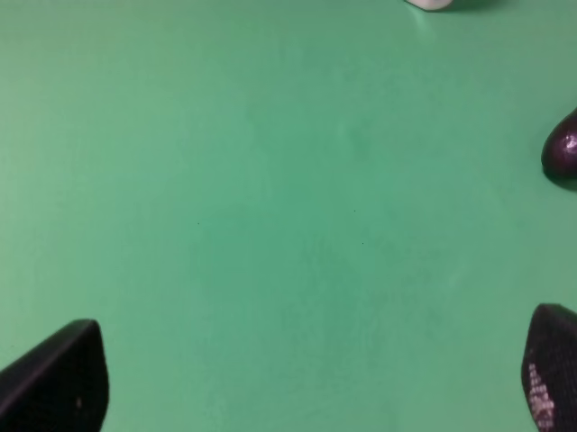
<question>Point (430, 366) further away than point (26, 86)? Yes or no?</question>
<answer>No.</answer>
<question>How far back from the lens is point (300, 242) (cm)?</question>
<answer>37.9</answer>
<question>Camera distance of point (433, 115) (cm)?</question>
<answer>43.0</answer>
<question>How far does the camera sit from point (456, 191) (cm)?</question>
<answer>40.0</answer>
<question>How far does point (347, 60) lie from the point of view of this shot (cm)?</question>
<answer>45.3</answer>
